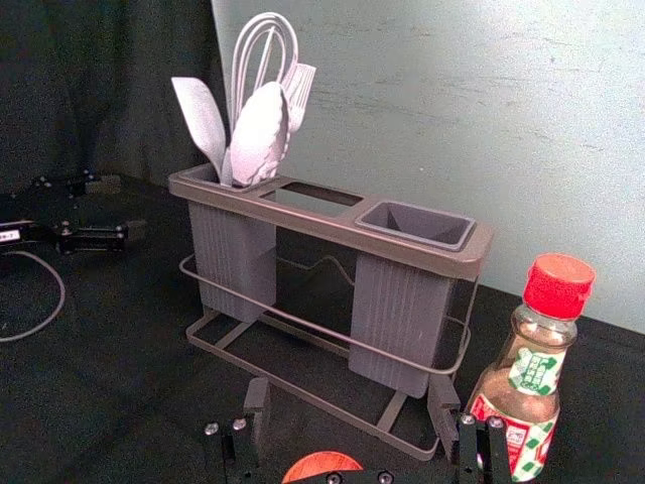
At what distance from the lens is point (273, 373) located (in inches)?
13.79

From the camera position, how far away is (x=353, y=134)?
32.86 inches

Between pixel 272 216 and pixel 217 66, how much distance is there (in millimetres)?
711

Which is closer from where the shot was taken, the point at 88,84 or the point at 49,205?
the point at 49,205

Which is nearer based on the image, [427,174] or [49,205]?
[49,205]

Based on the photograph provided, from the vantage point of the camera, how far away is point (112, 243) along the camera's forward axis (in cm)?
36.0

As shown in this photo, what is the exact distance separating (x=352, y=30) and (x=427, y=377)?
27.27 inches

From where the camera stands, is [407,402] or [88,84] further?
[88,84]

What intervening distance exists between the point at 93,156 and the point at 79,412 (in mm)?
670

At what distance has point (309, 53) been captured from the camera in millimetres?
814

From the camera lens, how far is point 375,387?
1.105 feet

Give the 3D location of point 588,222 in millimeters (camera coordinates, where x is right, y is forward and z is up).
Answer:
(455, 672, 35)

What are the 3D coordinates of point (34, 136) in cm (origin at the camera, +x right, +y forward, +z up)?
(-52.6, 72.0, 19.5)

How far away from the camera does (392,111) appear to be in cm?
77.2

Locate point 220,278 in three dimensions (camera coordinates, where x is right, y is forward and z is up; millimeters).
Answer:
(-85, 332, -30)

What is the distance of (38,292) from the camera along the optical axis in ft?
1.42

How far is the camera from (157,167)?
92.0 centimetres

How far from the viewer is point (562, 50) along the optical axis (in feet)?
1.97

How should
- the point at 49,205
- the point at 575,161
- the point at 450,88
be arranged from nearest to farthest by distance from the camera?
the point at 49,205 < the point at 575,161 < the point at 450,88

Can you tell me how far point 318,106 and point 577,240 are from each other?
56.3cm

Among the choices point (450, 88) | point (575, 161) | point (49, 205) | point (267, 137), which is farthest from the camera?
point (450, 88)

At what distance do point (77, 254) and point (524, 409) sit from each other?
1.694 ft

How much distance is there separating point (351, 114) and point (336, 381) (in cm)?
61.4
